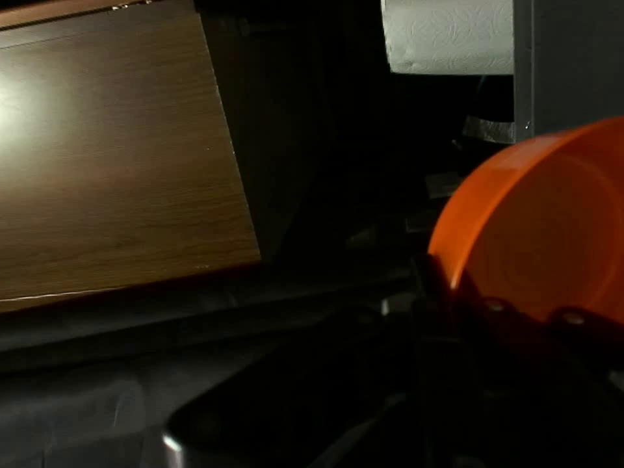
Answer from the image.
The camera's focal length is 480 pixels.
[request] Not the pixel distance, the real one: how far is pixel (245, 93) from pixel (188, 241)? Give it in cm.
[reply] 24.0 centimetres
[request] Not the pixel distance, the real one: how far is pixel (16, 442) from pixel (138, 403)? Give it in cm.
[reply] 11.8 centimetres
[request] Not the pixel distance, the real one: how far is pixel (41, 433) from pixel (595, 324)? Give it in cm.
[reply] 48.4 centimetres
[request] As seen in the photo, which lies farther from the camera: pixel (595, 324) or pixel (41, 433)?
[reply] pixel (41, 433)
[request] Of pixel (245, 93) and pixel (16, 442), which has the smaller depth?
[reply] pixel (16, 442)
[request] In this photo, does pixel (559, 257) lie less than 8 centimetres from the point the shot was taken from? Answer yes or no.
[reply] no
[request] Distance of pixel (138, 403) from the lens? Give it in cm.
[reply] 43.6 centimetres
